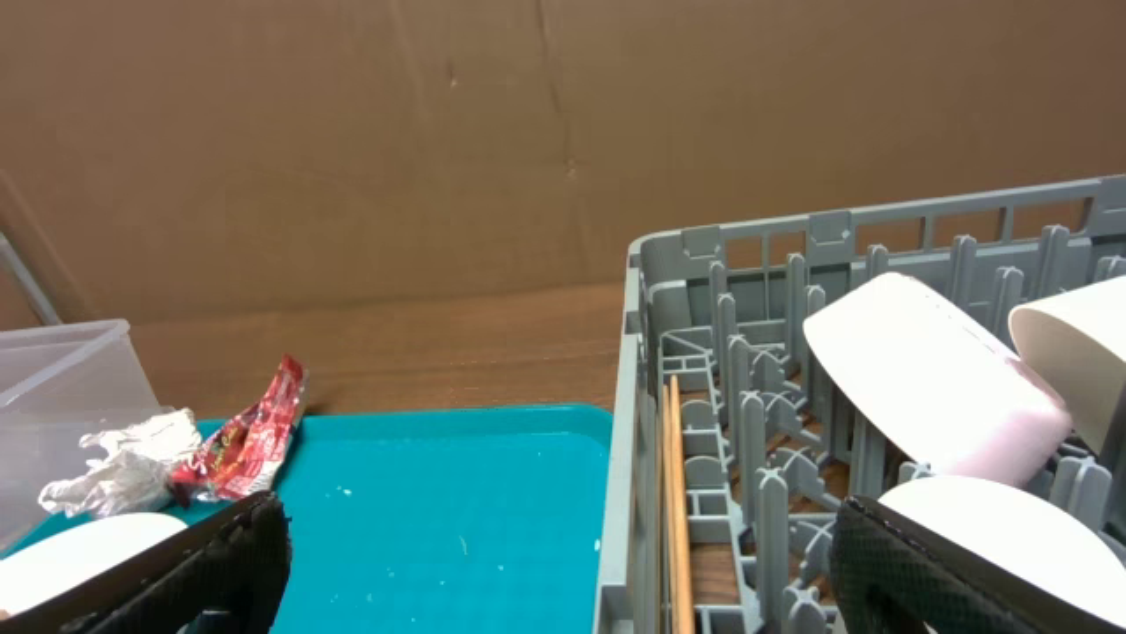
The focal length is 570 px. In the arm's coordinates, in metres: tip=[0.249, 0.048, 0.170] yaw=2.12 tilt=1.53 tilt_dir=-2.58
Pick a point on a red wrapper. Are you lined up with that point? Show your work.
Red wrapper: pixel (236, 460)
Where the gripper would land if it went straight down: below the picture
Gap right in the picture ≈ -0.276 m
Gap up in the picture ≈ 0.257 m
Picture right, in the arm's axes = (cos(yaw), sin(yaw)) = (cos(2.12), sin(2.12)) = (-0.522, 0.853)
Picture up, in the arm's axes = (-sin(yaw), cos(yaw)) = (-0.853, -0.522)
Move = gap right × picture right + gap up × picture up = -0.276 × (-0.522, 0.853) + 0.257 × (-0.853, -0.522) = (-0.075, -0.370) m
New position = tip + move = (0.249, 0.048) + (-0.075, -0.370) = (0.174, -0.322) m
Length of the move = √((-0.075)² + (-0.370)²) = 0.378 m
Lined up (within 0.02 m)? 0.378 ≥ 0.02, so no
